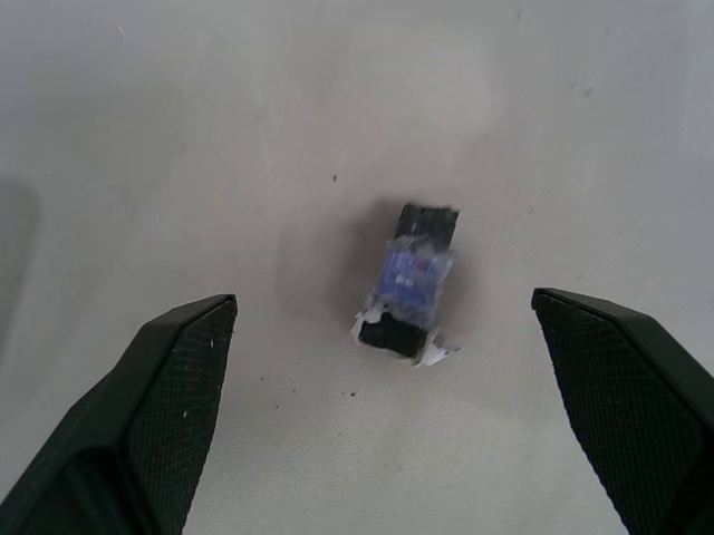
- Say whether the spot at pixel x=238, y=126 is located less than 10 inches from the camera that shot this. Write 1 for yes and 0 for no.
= 1
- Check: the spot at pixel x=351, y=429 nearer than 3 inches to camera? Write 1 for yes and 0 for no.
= 0
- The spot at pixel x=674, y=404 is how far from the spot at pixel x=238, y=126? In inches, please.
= 5.1
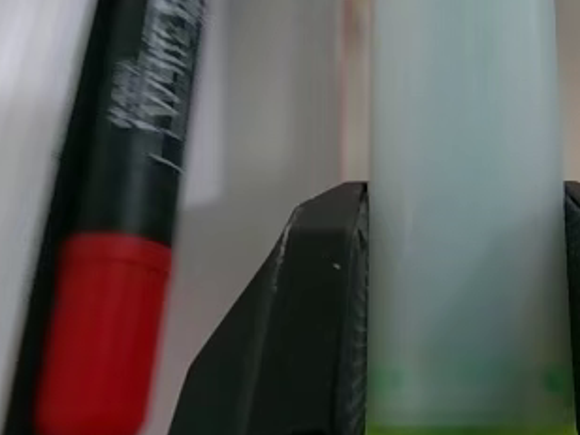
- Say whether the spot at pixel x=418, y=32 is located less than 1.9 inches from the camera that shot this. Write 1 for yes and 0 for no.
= 0
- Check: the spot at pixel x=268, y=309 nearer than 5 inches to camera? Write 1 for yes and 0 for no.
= 1
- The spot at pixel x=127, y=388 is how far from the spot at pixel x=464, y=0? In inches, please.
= 2.9
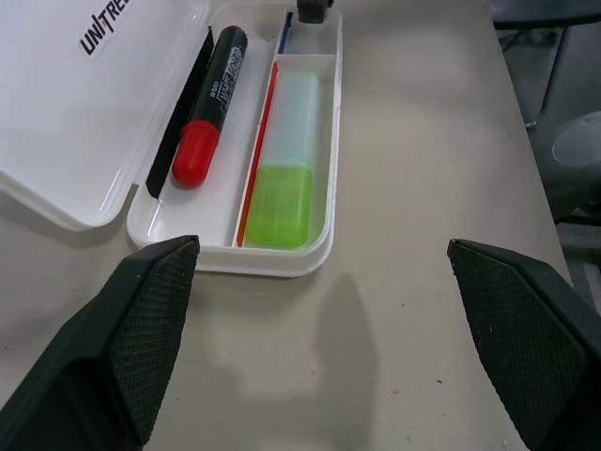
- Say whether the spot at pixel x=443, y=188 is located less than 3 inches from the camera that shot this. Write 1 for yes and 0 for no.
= 0
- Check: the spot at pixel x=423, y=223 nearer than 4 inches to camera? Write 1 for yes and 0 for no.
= 0
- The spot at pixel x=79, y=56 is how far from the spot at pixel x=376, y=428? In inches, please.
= 7.1
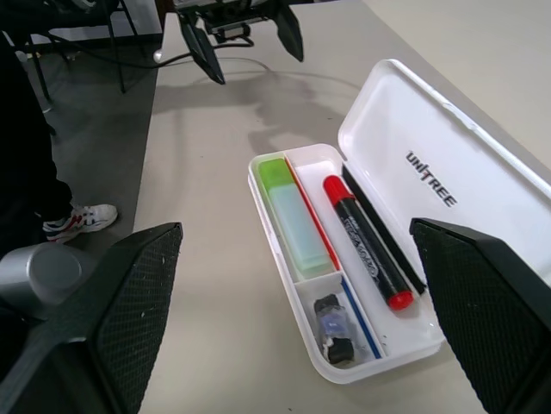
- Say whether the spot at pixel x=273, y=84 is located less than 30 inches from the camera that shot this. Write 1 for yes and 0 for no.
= 1
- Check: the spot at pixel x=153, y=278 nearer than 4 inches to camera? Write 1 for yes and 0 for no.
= 1
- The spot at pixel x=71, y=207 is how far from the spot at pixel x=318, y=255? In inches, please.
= 39.4
